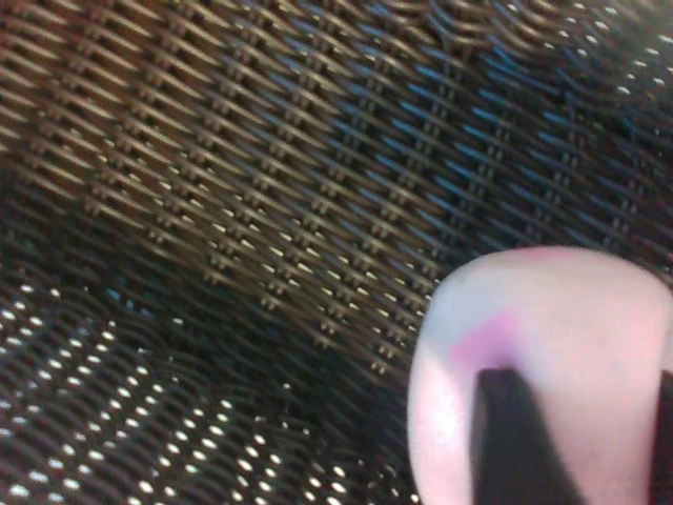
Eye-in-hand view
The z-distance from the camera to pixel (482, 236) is 215mm.
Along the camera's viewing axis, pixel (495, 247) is 215mm out.
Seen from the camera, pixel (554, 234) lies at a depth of 213mm.
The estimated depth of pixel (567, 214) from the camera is 212mm.
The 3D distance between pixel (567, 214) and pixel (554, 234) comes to 9mm.
